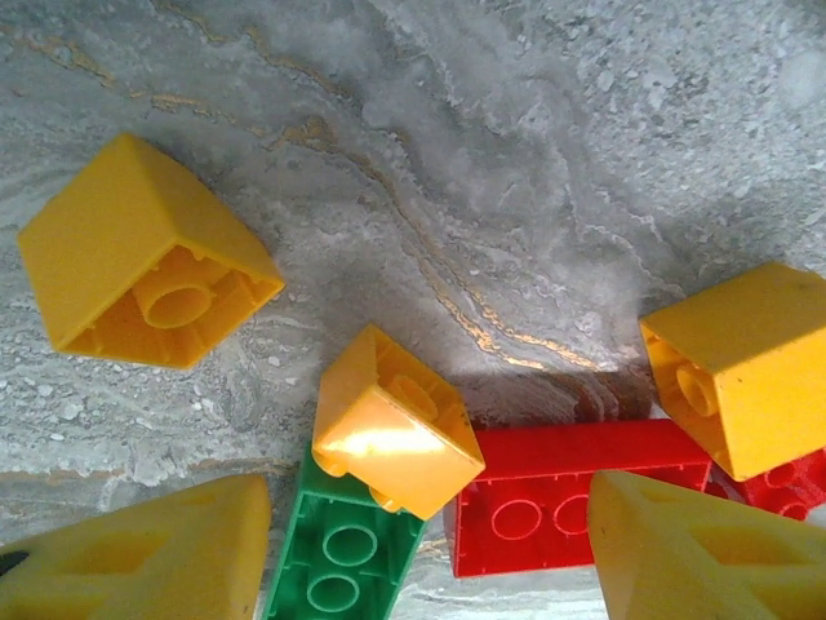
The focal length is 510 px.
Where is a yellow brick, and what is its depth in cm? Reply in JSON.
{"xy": [387, 433], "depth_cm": 10.0}
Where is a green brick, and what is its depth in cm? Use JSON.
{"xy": [337, 562], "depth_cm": 12.2}
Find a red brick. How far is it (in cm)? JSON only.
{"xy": [568, 497], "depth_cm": 12.5}
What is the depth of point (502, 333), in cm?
13.1
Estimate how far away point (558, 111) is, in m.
0.112
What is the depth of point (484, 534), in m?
0.128
